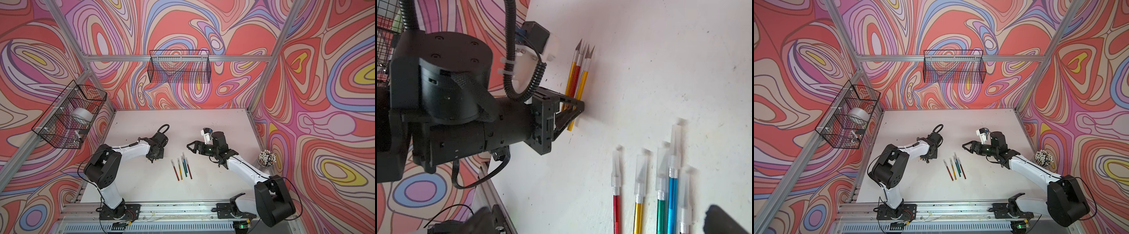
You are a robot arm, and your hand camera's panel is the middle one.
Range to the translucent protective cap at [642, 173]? 247 millimetres from the camera.
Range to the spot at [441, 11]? 644 millimetres from the camera.
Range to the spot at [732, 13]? 185 millimetres from the camera.
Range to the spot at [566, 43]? 449 millimetres from the camera.
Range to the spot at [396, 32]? 521 millimetres from the camera.
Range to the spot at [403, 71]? 197 millimetres from the camera.
